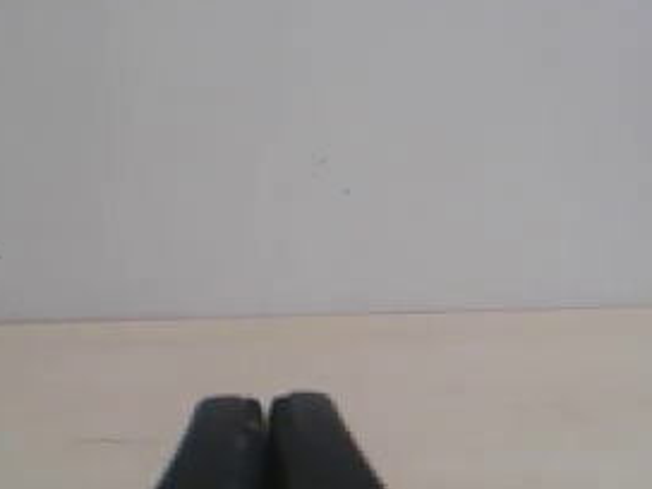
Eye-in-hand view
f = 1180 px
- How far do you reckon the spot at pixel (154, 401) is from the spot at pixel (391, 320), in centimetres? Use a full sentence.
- Taking depth into account, the spot at pixel (154, 401) and the spot at pixel (391, 320) are 17.0 cm apart.
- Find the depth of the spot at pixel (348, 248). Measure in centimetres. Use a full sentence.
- Along the camera's viewing axis, the spot at pixel (348, 248) is 69.8 cm out.
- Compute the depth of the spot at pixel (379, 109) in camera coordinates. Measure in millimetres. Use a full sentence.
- In this image, the depth of the spot at pixel (379, 109) is roughly 676 mm.
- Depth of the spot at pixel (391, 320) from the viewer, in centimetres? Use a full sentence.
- The distance between the lens and the spot at pixel (391, 320) is 70.6 cm.
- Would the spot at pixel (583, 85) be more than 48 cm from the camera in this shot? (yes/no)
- Yes
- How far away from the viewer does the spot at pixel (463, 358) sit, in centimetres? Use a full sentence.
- From where the picture was taken, the spot at pixel (463, 358) is about 65.9 cm away.
